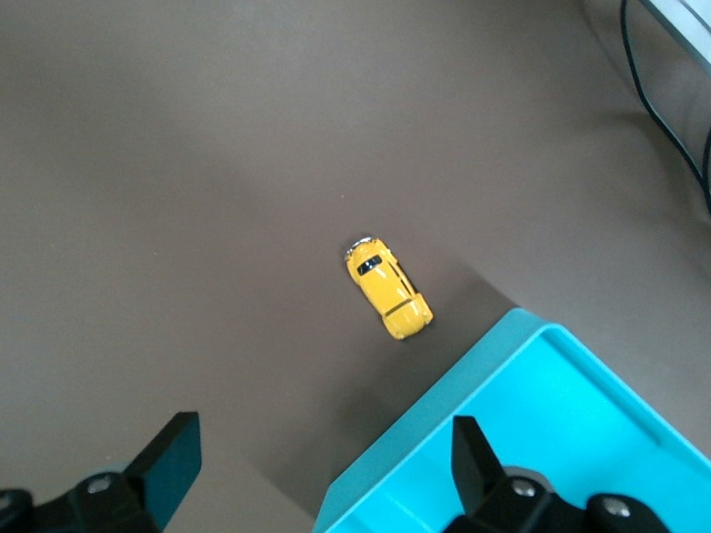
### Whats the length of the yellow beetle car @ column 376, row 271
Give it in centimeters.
11.0

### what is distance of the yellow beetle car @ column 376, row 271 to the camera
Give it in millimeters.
417

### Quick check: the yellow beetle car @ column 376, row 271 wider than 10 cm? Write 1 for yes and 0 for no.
0

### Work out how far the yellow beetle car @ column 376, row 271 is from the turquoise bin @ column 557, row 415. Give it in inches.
9.8

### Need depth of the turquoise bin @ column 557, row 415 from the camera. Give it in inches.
17.8

